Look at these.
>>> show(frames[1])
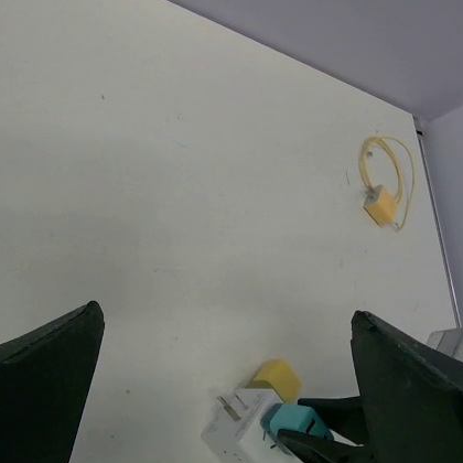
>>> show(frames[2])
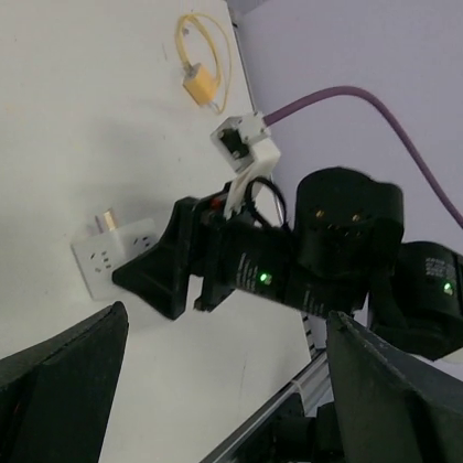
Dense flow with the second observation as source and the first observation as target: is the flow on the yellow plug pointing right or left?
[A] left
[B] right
B
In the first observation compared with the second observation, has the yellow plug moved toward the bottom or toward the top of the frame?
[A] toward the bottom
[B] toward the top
A
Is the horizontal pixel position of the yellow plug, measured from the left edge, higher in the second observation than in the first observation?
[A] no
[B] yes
A
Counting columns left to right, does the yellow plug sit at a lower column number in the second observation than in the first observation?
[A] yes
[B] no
A
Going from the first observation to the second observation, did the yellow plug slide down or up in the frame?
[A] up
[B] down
A
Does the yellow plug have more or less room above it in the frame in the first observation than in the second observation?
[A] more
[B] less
A
